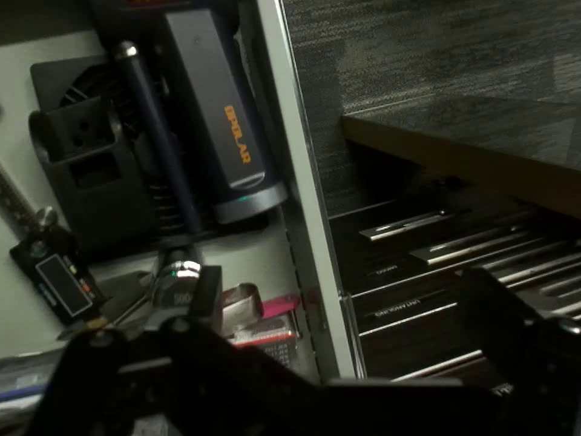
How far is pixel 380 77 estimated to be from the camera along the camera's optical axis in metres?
1.24

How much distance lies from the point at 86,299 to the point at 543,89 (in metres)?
1.47

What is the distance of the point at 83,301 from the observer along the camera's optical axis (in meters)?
0.28

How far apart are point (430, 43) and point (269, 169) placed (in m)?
1.18

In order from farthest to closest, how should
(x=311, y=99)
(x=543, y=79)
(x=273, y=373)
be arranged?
1. (x=543, y=79)
2. (x=311, y=99)
3. (x=273, y=373)

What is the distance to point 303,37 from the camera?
3.826ft

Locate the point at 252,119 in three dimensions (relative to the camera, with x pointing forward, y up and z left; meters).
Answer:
(0.242, 0.054, 0.021)

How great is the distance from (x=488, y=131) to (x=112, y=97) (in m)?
0.70

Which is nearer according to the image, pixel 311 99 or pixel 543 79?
pixel 311 99

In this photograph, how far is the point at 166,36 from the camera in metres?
0.22

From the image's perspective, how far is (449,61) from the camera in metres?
1.28

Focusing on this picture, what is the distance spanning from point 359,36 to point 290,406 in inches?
49.34

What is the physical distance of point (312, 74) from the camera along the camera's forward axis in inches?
46.67

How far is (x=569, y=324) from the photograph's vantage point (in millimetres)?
121

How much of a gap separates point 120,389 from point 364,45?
4.078 feet

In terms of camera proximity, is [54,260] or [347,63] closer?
[54,260]

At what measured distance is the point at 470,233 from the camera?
2.310 feet

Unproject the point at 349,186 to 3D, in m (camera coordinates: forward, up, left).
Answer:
(1.261, 0.087, -0.164)

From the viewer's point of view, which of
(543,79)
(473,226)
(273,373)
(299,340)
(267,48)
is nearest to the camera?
(273,373)

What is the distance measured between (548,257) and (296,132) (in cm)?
45.7

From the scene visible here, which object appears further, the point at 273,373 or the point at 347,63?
the point at 347,63

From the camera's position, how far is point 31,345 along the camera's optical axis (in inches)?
10.98

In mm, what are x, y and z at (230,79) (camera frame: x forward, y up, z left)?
(235, 74, 32)
